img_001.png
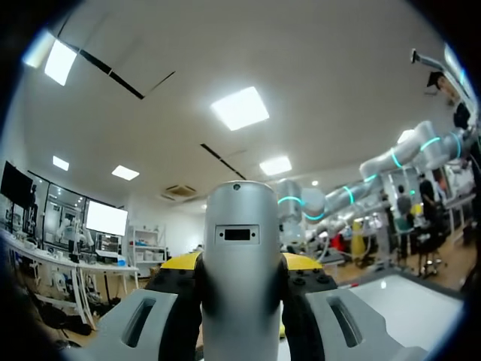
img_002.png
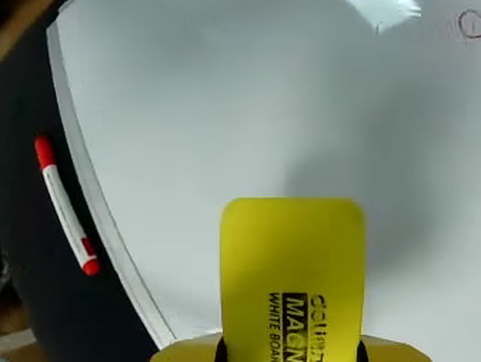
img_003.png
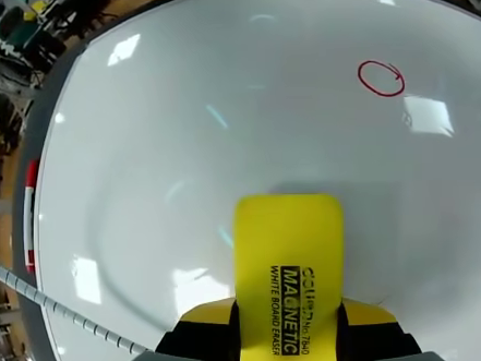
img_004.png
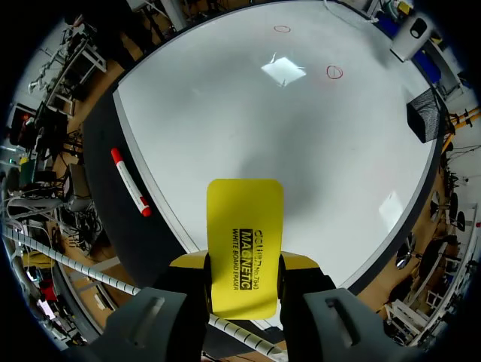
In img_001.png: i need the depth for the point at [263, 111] 193cm
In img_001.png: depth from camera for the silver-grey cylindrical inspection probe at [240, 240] 8cm
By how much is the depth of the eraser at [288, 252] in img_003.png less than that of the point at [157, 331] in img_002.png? 10cm
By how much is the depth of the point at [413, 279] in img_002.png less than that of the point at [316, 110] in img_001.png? 184cm
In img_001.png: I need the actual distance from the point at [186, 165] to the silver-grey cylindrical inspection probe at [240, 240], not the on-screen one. 332cm
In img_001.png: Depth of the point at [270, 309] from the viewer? 7cm
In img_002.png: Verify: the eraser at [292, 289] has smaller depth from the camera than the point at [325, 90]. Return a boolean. True
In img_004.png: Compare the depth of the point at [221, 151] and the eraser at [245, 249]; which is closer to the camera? The eraser at [245, 249]
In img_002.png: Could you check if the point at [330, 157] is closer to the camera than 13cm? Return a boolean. False
